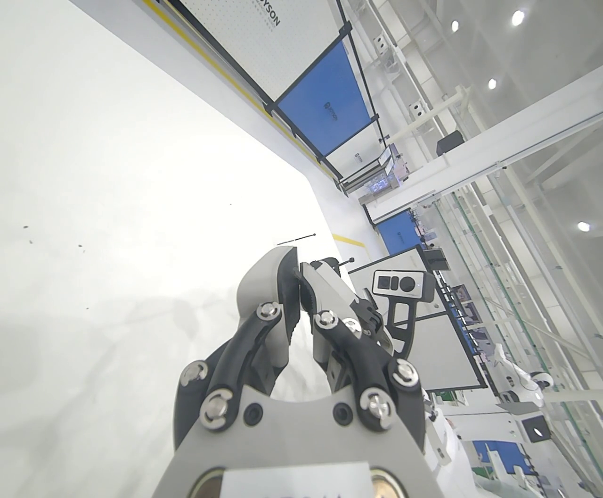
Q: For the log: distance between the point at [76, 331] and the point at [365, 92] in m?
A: Around 3.33 m
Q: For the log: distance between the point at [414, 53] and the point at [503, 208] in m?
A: Around 3.47 m
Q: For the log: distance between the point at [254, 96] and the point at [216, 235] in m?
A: Around 2.36 m
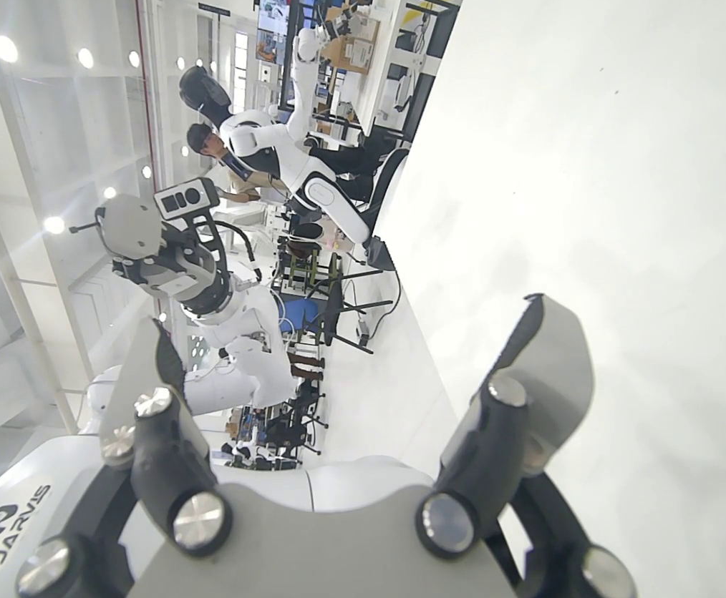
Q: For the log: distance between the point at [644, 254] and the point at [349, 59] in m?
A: Around 1.79 m
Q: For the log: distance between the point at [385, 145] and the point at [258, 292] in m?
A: Around 2.17 m
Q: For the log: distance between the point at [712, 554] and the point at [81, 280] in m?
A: Around 5.74 m
